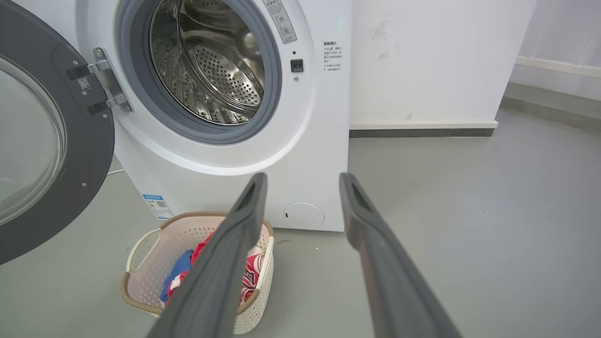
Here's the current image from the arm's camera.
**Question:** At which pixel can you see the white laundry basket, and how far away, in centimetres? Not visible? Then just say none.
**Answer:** (x=155, y=234), 55.2 cm

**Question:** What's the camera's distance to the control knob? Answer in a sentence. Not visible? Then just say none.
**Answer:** none

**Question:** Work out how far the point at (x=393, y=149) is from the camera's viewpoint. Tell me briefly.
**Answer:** 101.4 cm from the camera.

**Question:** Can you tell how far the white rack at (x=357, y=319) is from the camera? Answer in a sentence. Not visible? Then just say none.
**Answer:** none

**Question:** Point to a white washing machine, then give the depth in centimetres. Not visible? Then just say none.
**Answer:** (x=310, y=155), 51.1 cm

